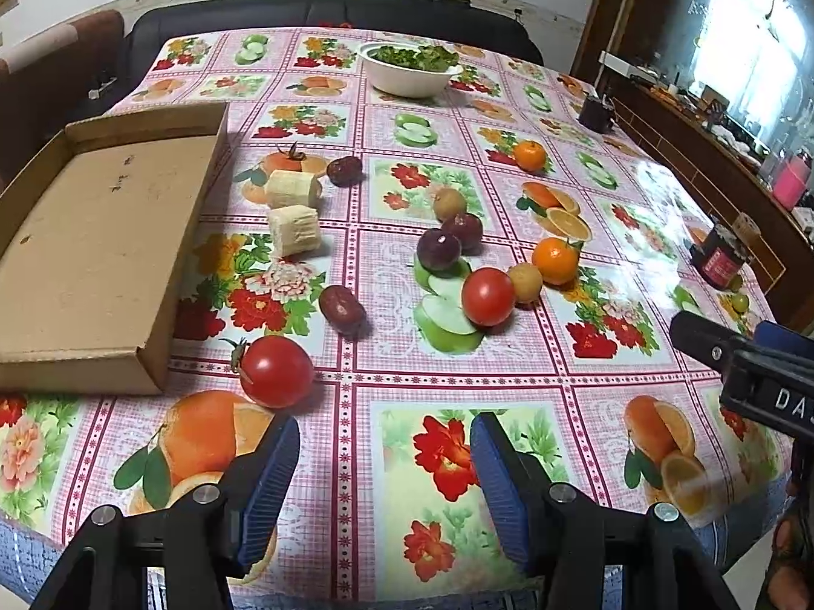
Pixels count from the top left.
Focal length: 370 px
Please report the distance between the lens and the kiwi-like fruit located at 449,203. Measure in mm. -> That's 261 mm.
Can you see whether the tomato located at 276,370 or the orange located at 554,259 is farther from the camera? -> I think the orange.
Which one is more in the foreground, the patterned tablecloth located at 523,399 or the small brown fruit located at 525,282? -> The patterned tablecloth is closest.
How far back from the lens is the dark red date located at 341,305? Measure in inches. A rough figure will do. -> Estimated at 8 in.
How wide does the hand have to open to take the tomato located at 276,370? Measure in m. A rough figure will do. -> roughly 0.03 m
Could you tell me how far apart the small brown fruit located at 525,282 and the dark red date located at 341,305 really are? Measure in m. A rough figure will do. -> Close to 0.12 m.
